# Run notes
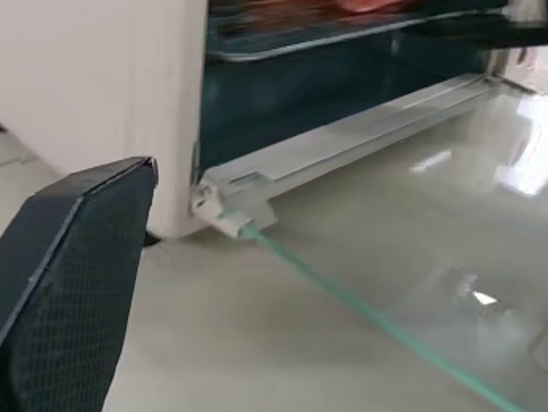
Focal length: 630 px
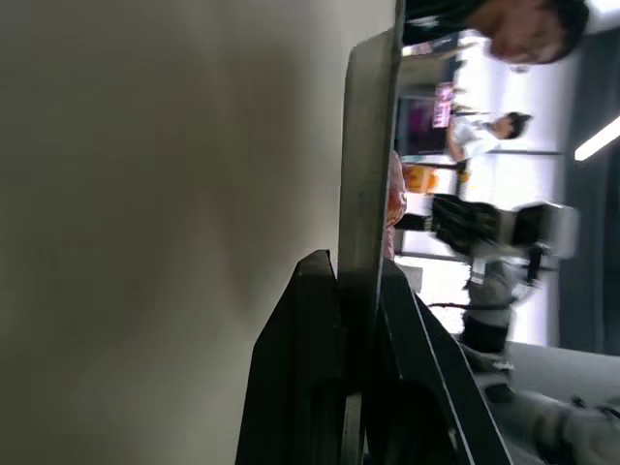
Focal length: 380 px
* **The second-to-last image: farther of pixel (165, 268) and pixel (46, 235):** pixel (165, 268)
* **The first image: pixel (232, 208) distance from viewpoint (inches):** 9.3
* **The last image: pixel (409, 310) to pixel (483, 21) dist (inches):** 37.8
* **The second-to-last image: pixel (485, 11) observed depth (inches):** 12.4
